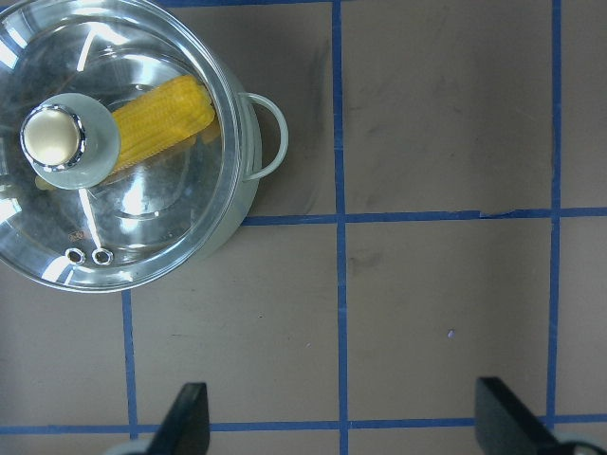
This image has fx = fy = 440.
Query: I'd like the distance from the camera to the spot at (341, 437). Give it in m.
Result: 0.508 m.
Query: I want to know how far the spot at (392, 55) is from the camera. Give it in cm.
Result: 47.2 cm.
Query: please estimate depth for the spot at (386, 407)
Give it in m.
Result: 0.504 m.
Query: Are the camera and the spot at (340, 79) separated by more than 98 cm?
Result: No.
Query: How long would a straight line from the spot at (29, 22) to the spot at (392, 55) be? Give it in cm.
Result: 33.8 cm.
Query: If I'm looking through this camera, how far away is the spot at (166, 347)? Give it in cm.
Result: 50.0 cm.
